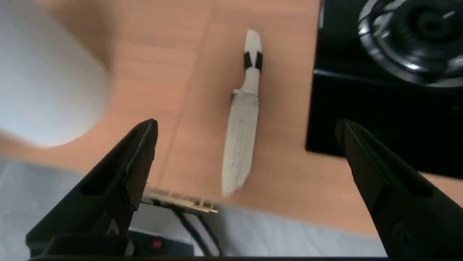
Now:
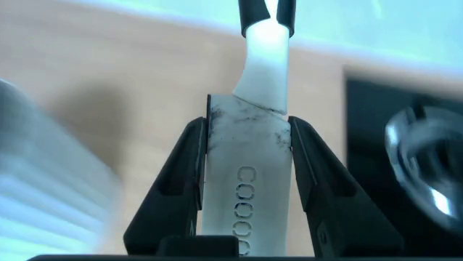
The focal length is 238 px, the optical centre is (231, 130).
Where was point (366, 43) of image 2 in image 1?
out of view
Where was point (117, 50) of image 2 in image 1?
out of view
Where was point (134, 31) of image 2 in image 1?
out of view
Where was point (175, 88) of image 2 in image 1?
out of view
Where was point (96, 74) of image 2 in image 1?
out of view
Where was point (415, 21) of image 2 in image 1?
out of view
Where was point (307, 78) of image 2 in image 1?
out of view
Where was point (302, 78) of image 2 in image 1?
out of view
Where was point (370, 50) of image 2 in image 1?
out of view
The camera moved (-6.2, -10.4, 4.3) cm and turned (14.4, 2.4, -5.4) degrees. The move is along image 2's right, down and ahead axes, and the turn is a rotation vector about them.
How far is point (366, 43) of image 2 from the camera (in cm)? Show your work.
Match in image 1: out of view, so can't triangulate
Depth by eye ≈ 48.0 cm
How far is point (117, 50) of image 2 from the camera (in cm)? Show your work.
Match in image 1: out of view, so can't triangulate
Depth by eye ≈ 52.2 cm
